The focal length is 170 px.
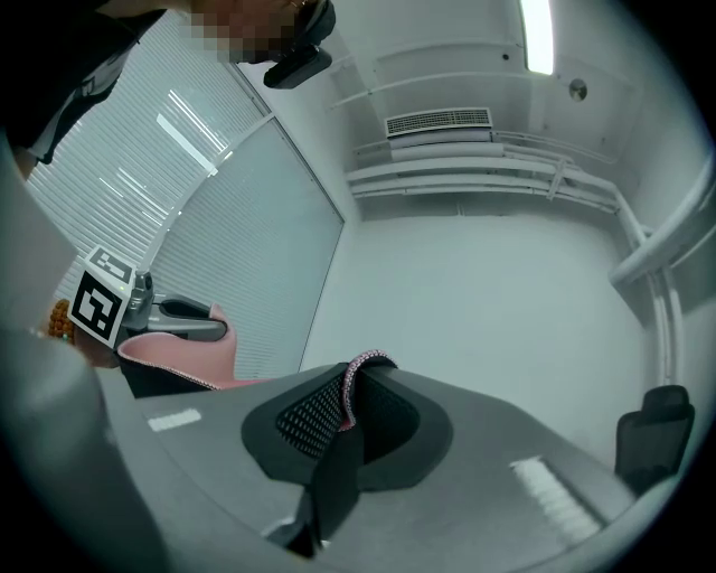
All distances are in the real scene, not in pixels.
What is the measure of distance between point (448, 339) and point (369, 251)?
109.1 centimetres

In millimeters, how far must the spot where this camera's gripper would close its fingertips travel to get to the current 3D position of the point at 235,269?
880

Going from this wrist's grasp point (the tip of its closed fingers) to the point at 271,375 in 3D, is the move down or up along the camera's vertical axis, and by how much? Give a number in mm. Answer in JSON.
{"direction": "down", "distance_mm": 534}

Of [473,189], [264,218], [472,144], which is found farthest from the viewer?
[473,189]

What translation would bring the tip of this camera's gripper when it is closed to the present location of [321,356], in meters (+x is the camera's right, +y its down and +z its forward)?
(-0.266, 0.528, 1.144)

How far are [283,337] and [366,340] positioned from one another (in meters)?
0.64

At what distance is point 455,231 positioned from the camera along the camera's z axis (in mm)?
1423

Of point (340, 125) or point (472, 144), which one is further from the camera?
point (340, 125)

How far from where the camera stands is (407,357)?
114.5 centimetres

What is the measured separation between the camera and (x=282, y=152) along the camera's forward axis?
0.90 metres

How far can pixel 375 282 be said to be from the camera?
4.991 feet

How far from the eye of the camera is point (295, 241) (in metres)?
1.09

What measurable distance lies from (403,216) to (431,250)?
1.827 feet

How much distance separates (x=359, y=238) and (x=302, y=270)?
885mm

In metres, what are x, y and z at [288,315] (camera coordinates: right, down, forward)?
(-0.451, 0.215, 1.061)

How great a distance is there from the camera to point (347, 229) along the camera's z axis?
1672 millimetres

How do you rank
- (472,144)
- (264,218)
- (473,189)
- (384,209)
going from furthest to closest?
(384,209) > (473,189) > (472,144) > (264,218)

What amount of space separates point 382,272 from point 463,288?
0.71 m

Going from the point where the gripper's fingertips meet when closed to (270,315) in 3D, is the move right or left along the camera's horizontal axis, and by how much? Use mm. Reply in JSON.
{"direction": "left", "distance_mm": 506}

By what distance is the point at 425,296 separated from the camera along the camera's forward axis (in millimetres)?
1293

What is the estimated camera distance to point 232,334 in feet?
0.65

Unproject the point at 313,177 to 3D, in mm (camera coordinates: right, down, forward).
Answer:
(-335, -827, 1186)

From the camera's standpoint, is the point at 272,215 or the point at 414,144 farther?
the point at 414,144

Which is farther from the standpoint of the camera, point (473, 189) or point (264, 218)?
point (473, 189)

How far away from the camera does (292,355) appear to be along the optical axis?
3.572 ft

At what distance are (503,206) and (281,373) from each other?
2.44 meters

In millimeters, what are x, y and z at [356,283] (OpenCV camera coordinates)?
(-2, 11, 1595)
